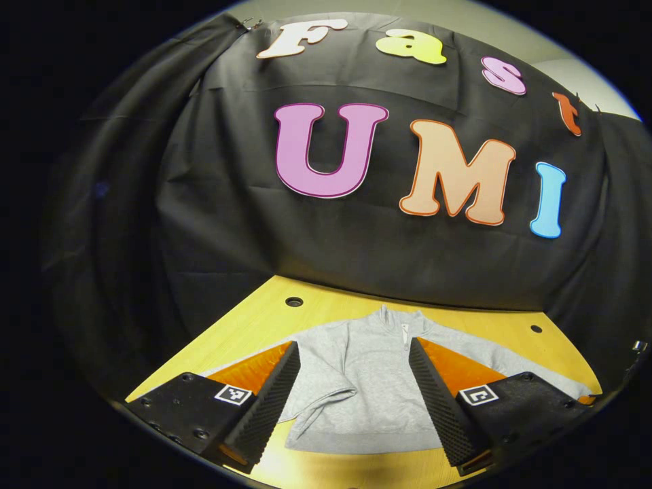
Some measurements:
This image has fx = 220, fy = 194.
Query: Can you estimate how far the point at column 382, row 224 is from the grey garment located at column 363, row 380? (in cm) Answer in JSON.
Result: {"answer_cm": 42.2}
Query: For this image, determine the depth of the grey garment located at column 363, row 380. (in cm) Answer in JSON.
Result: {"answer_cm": 31.4}
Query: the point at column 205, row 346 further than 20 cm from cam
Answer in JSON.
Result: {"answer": true}
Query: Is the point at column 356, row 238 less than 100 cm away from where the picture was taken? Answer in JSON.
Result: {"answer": true}
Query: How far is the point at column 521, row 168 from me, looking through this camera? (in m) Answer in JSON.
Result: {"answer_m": 0.373}
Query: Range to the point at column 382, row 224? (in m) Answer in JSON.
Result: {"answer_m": 0.552}
